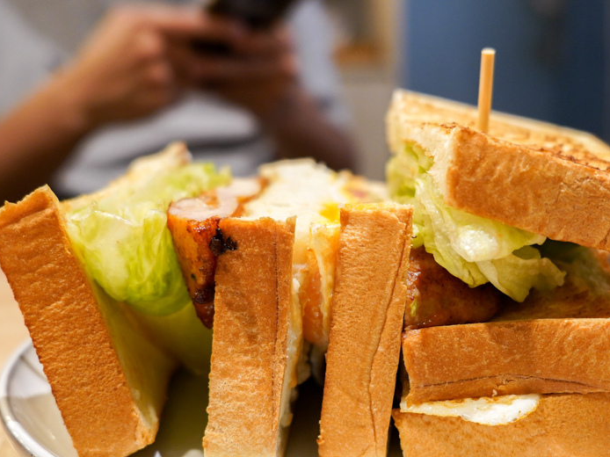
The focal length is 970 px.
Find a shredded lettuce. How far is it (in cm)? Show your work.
Location: (468, 235)
Endpoints: (388, 172), (549, 288)
Span in pixels = √((549 - 388)² + (288 - 172)²) = 198 px
True span ≈ 6.5 cm
Distance = focal length × true span / span in pixels = 970 × 6.5 / 198 = 31.8 cm
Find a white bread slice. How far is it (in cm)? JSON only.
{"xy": [545, 180], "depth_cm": 29.8}
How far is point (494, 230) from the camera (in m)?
0.305
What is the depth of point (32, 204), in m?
0.293
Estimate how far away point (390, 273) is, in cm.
30.4
